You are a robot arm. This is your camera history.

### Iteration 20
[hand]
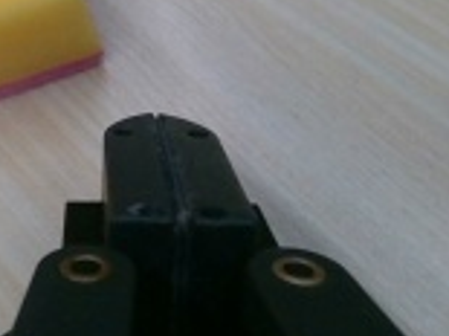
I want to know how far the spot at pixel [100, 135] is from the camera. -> The estimated depth of the spot at pixel [100, 135] from the camera is 13.5 cm.
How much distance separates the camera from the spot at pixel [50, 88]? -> From the lens, the spot at pixel [50, 88] is about 13.8 cm away.
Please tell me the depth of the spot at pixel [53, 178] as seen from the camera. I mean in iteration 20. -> The spot at pixel [53, 178] is at a depth of 13.0 cm.
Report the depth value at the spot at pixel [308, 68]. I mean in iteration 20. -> Seen from the camera, the spot at pixel [308, 68] lies at a depth of 14.5 cm.

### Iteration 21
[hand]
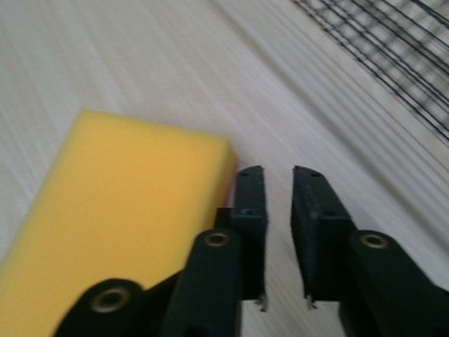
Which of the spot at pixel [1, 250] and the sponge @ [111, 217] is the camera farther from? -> For the spot at pixel [1, 250] versus the sponge @ [111, 217], the deeper object is the spot at pixel [1, 250].
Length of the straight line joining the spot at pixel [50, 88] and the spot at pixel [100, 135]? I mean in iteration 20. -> The spot at pixel [50, 88] and the spot at pixel [100, 135] are 1.6 cm apart.

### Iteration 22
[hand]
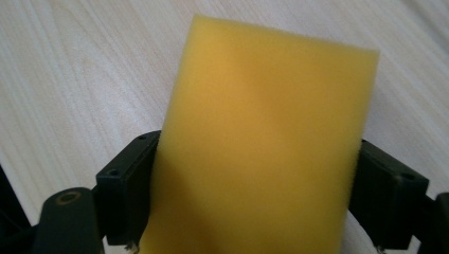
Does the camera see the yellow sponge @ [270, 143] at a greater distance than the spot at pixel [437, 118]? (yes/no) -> no
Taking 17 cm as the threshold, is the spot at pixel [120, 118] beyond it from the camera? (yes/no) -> no
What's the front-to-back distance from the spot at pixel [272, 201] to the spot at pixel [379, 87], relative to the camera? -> With the spot at pixel [272, 201] set to zero depth, the spot at pixel [379, 87] sits at 3.7 cm.
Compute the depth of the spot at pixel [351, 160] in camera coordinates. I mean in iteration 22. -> The spot at pixel [351, 160] lies at roughly 7.7 cm from the camera.
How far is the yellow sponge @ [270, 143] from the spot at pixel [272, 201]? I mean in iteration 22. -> The direct distance between the yellow sponge @ [270, 143] and the spot at pixel [272, 201] works out to 1.9 cm.

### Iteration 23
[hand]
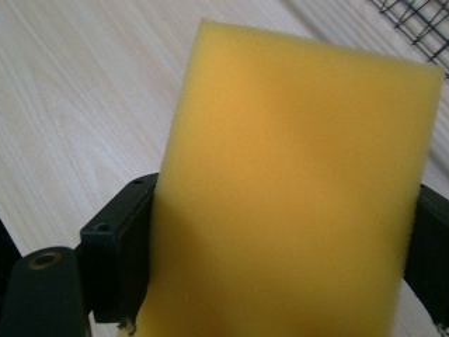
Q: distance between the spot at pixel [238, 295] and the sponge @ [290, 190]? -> The spot at pixel [238, 295] and the sponge @ [290, 190] are 3.1 cm apart.
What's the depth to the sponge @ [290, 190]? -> Looking through the camera, the sponge @ [290, 190] is about 7.6 cm away.
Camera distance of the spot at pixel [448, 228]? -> The spot at pixel [448, 228] sits 6.6 cm from the camera.

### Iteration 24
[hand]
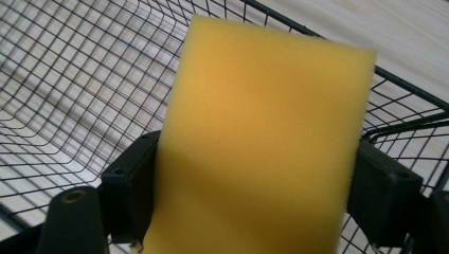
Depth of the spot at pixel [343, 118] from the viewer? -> As far as I can tell, the spot at pixel [343, 118] is 7.5 cm from the camera.
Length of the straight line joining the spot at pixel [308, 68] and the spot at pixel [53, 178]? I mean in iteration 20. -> As the crow flies, the spot at pixel [308, 68] to the spot at pixel [53, 178] is 6.1 cm.

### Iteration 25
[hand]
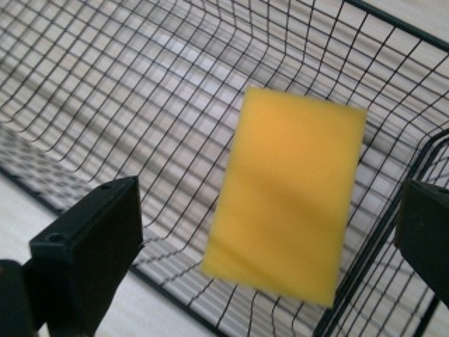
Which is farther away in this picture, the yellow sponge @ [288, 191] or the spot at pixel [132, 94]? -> Between the yellow sponge @ [288, 191] and the spot at pixel [132, 94], the one lying at greater depth is the spot at pixel [132, 94].
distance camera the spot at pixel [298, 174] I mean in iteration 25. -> The camera sees the spot at pixel [298, 174] at a depth of 15.5 cm.
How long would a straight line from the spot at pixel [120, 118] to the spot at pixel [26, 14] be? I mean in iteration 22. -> The estimated distance from the spot at pixel [26, 14] to the spot at pixel [120, 118] is 8.6 cm.
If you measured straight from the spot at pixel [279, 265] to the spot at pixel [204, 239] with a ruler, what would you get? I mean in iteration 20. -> As the crow flies, the spot at pixel [279, 265] to the spot at pixel [204, 239] is 0.9 cm.
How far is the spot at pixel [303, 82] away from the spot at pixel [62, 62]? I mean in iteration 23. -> A string stretched from the spot at pixel [303, 82] to the spot at pixel [62, 62] would measure 18.9 cm.
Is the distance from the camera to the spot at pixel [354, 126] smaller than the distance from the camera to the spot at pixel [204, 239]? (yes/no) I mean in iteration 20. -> no
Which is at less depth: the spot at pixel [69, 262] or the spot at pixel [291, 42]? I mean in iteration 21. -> The nearer to the camera, of the spot at pixel [69, 262] and the spot at pixel [291, 42], is the spot at pixel [69, 262].
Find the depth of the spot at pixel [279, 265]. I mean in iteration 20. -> The spot at pixel [279, 265] is at a depth of 7.5 cm.
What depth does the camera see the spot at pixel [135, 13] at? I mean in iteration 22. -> The depth of the spot at pixel [135, 13] is 12.6 cm.
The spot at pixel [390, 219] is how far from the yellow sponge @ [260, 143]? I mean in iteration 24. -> Taking depth into account, the yellow sponge @ [260, 143] and the spot at pixel [390, 219] are 4.3 cm apart.
